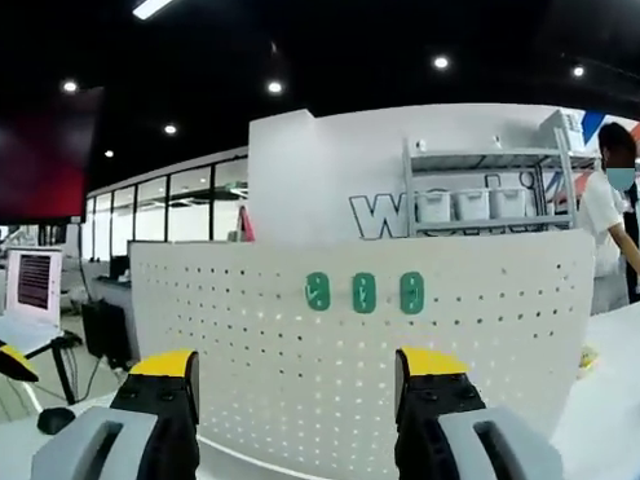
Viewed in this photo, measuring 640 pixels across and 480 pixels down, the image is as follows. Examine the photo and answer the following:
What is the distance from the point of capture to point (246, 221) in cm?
265.5

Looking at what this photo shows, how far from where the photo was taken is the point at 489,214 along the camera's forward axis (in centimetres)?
186.9

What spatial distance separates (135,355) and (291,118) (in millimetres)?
2926

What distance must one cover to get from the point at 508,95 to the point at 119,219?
7.037 meters

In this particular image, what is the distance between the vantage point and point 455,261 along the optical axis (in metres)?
0.260

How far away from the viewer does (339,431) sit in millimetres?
297

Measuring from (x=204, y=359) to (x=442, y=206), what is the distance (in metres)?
2.007

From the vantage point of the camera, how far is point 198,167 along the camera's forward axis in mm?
4018

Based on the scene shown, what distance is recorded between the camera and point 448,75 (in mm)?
2307

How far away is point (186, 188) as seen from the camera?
409.2 centimetres

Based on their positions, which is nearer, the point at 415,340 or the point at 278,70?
the point at 415,340

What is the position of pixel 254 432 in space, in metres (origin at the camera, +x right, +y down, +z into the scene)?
(-0.094, 0.300, 0.337)

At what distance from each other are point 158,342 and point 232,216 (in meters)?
3.558

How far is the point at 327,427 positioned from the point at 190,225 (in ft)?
14.113

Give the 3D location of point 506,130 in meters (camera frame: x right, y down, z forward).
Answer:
(2.014, -1.121, 2.246)

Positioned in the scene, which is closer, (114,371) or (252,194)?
(114,371)

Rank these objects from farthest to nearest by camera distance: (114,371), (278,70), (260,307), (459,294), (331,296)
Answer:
(278,70)
(114,371)
(260,307)
(331,296)
(459,294)

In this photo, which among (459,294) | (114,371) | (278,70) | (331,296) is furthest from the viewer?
(278,70)

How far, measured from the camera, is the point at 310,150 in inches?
107.69

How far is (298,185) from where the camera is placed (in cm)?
278.1

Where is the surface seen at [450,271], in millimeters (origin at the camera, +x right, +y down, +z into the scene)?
(137, 33, 262)

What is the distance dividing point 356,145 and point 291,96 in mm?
964

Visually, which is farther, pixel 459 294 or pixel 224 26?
pixel 224 26
